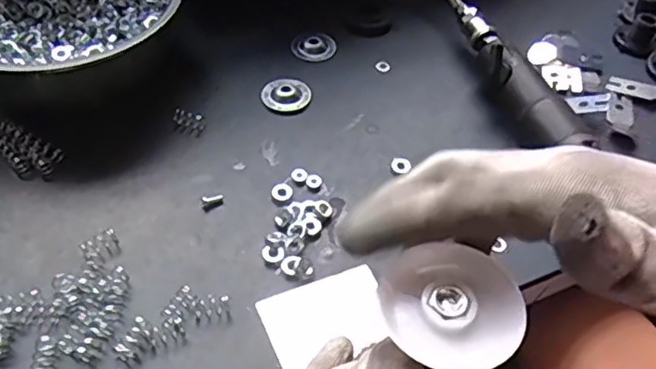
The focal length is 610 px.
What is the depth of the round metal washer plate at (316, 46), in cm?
54.2
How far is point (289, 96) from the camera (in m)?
0.494
